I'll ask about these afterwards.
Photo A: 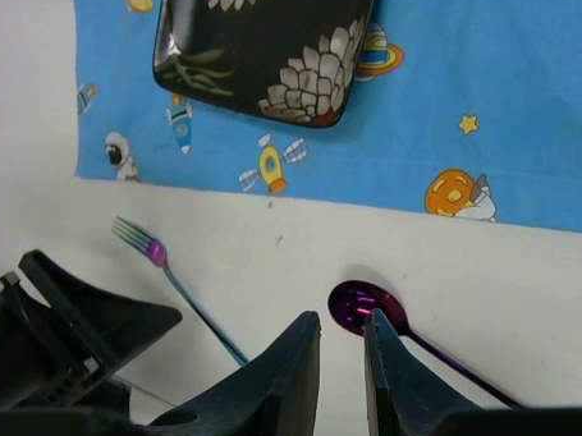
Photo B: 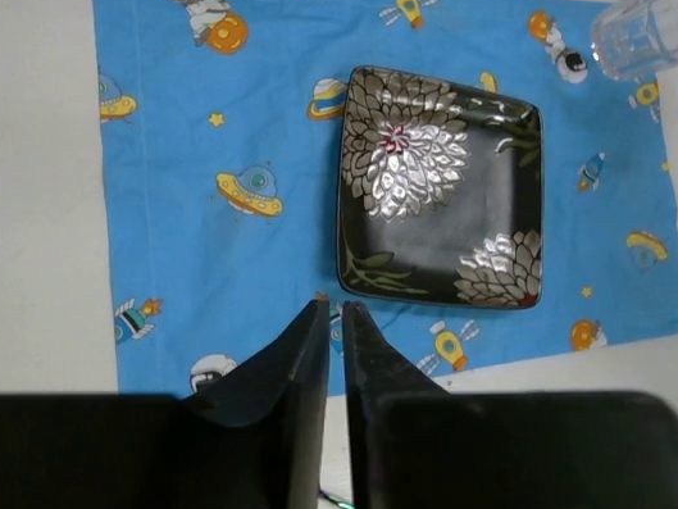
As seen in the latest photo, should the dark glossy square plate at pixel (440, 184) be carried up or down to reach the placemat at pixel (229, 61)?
Up.
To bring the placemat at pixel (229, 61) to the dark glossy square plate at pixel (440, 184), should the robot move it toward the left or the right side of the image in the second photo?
Right.
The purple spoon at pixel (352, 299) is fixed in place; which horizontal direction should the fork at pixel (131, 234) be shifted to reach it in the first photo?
Right.
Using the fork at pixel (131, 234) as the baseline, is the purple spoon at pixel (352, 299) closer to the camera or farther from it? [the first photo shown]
Closer.
